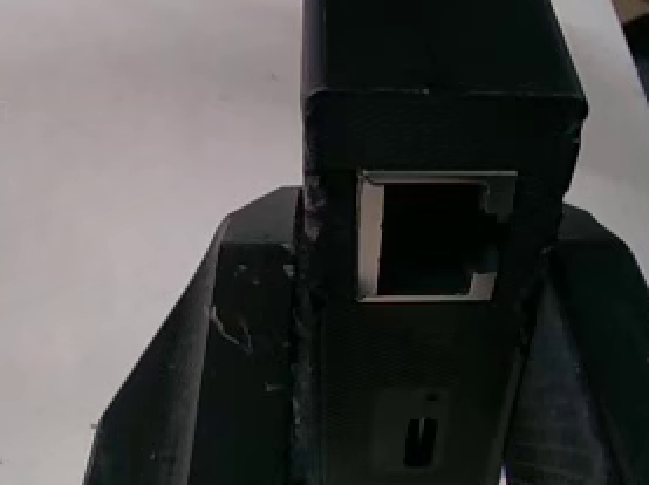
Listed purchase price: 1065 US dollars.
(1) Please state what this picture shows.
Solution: The picture shows a black device or housing with a metal-rimmed, port-like rectangular opening, set between dark angled parts above a pale surface.
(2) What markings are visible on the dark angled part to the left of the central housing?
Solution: It bears pale scuffs and scratch-like marks.
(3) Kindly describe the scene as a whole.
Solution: A black, box-like housing stands in view, with a metal-framed rectangular opening on its front and a smaller dark slot below it. Dark angled pieces flank it on the left and right. The background is a plain, pale surface under dim lighting.
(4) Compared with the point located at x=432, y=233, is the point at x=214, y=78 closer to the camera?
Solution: No.
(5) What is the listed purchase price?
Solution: 1065 US dollars.
